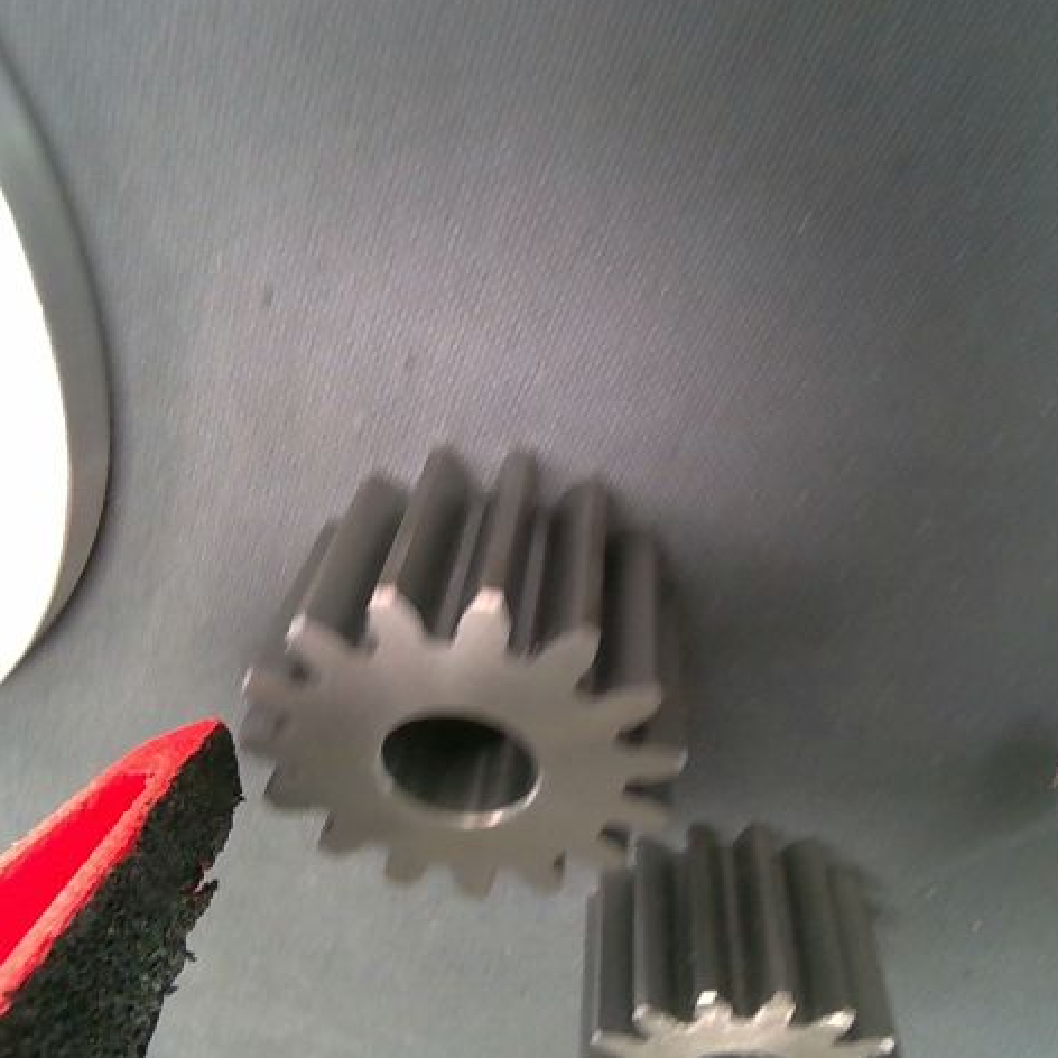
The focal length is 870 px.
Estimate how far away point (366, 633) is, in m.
0.076
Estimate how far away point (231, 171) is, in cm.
7.4
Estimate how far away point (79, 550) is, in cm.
9.4
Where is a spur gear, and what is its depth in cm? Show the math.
Pixel: (465, 693)
Edges: (256, 666), (668, 678)
Size in pixels = √((668 - 256)² + (678 - 666)²) = 412 px
Actual size ≈ 3.7 cm
Depth = focal length · actual size / size in pixels = 870 · 3.7 / 412 = 7.8 cm
